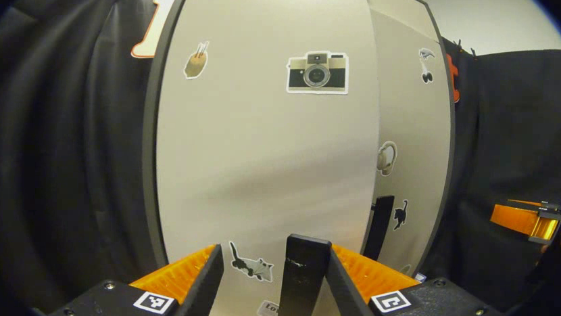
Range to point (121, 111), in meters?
~0.456 m
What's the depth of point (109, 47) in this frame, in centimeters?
~39.6 cm
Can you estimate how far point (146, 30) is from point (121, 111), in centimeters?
~28.1 cm
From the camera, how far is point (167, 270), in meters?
~0.088 m
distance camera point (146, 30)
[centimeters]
~42.9 cm
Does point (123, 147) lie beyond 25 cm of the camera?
Yes
